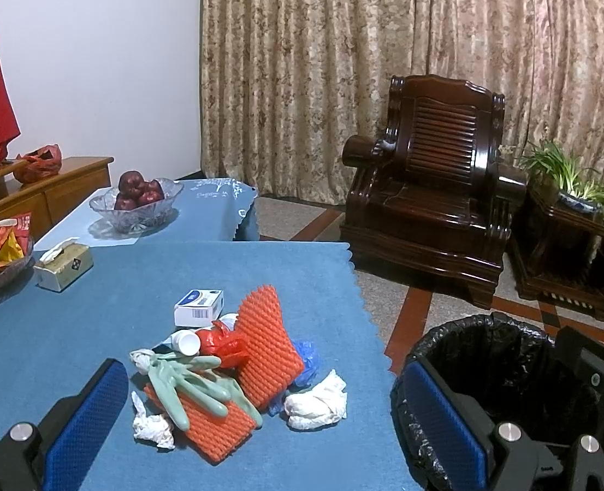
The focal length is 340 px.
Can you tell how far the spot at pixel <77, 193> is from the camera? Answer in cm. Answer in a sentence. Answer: The distance from the camera to the spot at pixel <77, 193> is 133.1 cm.
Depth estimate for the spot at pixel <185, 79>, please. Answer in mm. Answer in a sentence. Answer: From the lens, the spot at pixel <185, 79> is about 2346 mm away.
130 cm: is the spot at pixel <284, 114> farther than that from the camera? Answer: Yes
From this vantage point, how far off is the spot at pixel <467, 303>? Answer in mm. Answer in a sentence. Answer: The spot at pixel <467, 303> sits 1408 mm from the camera.
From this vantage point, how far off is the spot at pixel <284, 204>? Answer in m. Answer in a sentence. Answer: The z-distance from the camera to the spot at pixel <284, 204> is 2.486 m.
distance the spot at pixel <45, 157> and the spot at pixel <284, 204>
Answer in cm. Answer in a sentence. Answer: A string stretched from the spot at pixel <45, 157> to the spot at pixel <284, 204> would measure 166.9 cm.
